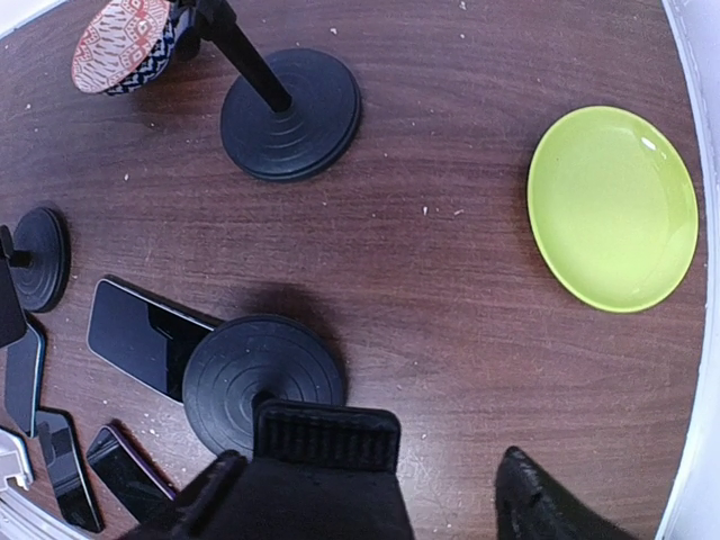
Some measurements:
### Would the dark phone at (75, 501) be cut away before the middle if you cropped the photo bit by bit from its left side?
Yes.

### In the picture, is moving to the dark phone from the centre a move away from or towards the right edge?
Away from.

